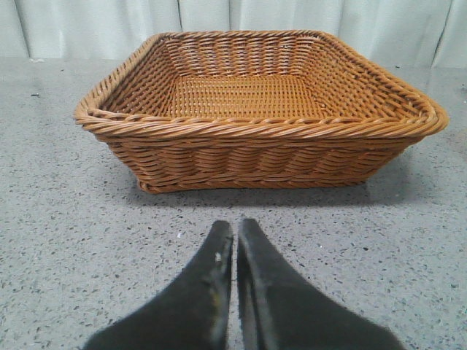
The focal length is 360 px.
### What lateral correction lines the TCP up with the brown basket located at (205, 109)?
2.7 centimeters left.

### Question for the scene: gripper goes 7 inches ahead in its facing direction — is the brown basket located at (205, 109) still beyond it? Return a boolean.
True

